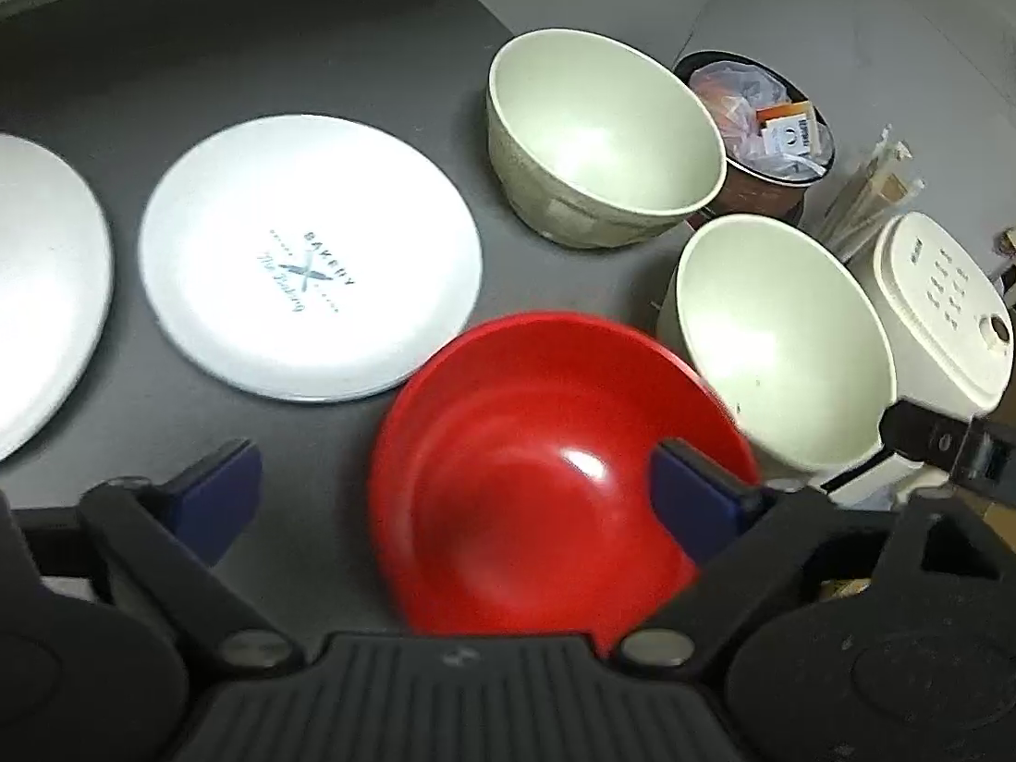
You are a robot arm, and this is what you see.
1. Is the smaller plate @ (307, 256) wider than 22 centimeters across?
no
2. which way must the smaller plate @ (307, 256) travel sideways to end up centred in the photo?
right
